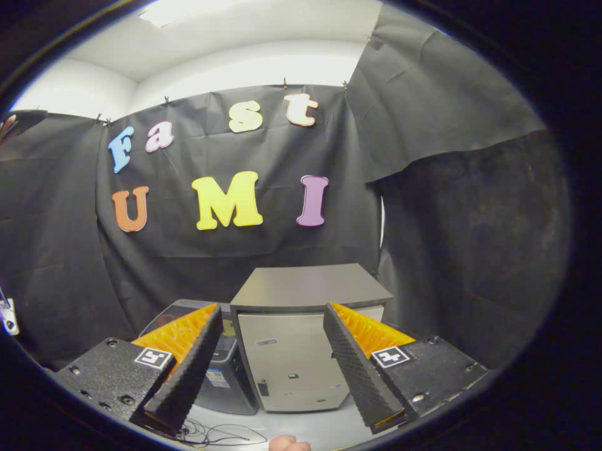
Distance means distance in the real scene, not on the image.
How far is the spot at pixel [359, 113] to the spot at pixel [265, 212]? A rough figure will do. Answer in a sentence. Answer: Taking depth into account, the spot at pixel [359, 113] and the spot at pixel [265, 212] are 80 centimetres apart.
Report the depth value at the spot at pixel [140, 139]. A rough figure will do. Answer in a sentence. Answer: Seen from the camera, the spot at pixel [140, 139] lies at a depth of 79 centimetres.
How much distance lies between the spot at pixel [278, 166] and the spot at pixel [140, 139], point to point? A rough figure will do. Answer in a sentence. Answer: The distance from the spot at pixel [278, 166] to the spot at pixel [140, 139] is 87 centimetres.
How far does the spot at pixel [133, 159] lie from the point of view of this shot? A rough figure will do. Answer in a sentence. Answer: The spot at pixel [133, 159] appears at a camera distance of 80 centimetres.
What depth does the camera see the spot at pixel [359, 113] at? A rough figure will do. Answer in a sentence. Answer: The image puts the spot at pixel [359, 113] at a depth of 91 centimetres.
